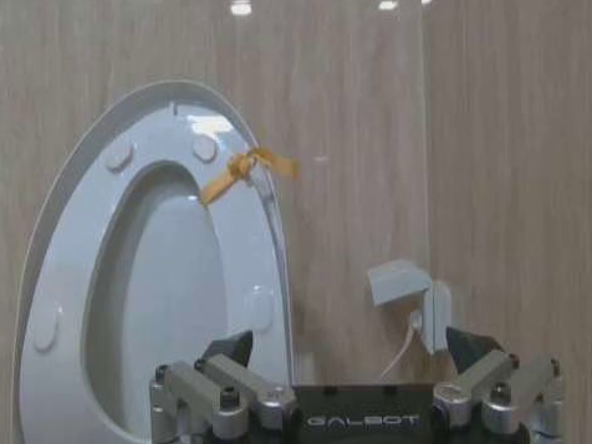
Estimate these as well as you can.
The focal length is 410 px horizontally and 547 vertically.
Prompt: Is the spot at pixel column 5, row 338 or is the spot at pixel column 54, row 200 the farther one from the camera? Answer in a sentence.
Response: The spot at pixel column 5, row 338 is further.

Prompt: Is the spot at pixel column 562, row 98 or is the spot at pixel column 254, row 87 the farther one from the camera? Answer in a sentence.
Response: The spot at pixel column 254, row 87 is further.

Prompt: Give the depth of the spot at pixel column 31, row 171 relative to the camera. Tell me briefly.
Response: 93.4 cm or so.

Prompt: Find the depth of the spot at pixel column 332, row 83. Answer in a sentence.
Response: It's about 90.9 cm away.

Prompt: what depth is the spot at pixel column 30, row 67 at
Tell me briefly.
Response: Roughly 93.5 cm.

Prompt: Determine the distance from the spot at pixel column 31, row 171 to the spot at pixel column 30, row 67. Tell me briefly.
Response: roughly 17.0 cm

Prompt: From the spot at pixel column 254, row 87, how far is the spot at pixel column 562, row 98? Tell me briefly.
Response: Estimated: 65.8 cm.

